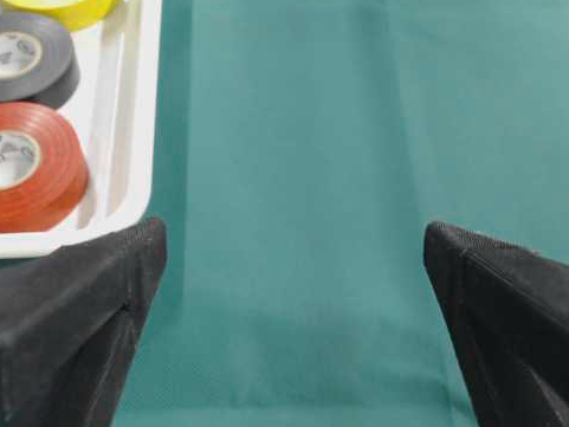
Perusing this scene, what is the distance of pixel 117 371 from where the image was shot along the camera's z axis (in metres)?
0.140

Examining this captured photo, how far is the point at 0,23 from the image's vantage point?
41.5cm

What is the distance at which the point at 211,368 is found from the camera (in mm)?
319

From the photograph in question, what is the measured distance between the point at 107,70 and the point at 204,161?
90mm

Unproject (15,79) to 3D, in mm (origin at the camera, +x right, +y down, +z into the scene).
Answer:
(-140, -70, 390)

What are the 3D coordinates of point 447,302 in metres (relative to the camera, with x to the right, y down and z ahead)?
(0.033, 0.018, 0.153)

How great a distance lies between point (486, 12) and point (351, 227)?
0.607 ft

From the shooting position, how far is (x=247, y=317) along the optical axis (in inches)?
13.13

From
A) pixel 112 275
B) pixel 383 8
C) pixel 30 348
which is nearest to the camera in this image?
pixel 30 348

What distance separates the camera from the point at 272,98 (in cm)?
41.3

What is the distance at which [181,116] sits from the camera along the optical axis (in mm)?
403

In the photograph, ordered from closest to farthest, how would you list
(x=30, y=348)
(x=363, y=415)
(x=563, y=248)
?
1. (x=30, y=348)
2. (x=363, y=415)
3. (x=563, y=248)

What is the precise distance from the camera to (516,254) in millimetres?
130

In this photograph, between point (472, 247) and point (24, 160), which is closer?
point (472, 247)

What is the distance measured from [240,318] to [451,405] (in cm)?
9.6

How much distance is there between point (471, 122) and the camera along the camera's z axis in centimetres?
40.5

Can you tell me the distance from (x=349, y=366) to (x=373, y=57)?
0.634 ft

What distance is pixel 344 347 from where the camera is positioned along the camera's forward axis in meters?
0.326

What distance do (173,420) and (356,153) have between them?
0.543ft

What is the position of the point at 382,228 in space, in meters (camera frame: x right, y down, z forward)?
(0.047, 0.007, 0.363)

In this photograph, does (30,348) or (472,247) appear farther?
(472,247)

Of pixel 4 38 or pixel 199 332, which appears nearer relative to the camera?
pixel 199 332

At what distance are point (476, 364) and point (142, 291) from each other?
66 mm
